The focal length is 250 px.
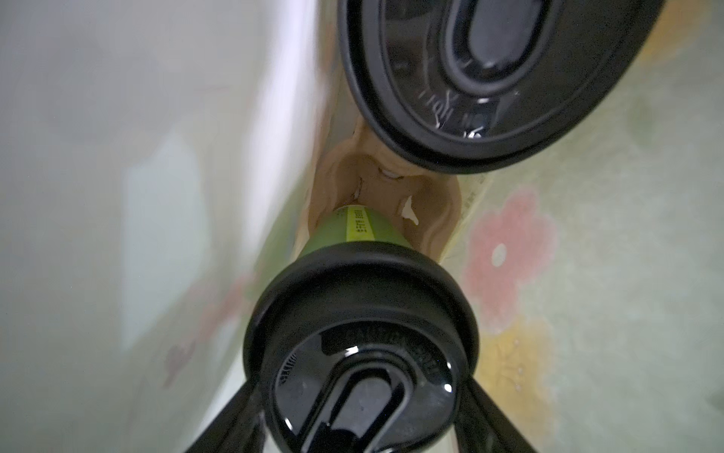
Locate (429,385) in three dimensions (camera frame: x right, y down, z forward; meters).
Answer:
(0.022, 0.045, 0.079)

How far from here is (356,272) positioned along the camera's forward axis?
0.083m

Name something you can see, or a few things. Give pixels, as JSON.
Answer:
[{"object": "held cup", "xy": [353, 231]}, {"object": "neighbour cup", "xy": [490, 79]}, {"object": "black lid", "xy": [361, 309]}, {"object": "brown pulp carrier", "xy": [435, 204]}]

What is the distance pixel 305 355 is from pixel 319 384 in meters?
0.010

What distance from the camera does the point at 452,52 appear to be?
6.7 centimetres

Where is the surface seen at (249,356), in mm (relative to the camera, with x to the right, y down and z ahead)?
(-37, 40, 87)

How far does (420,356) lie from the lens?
76 millimetres

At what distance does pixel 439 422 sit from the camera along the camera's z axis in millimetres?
81

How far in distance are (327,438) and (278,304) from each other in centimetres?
4.1

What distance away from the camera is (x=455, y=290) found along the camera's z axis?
88mm

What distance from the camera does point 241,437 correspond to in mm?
68

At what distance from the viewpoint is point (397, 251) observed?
0.086 m

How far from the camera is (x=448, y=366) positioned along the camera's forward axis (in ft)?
0.252

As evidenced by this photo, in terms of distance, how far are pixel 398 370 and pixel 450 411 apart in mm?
23
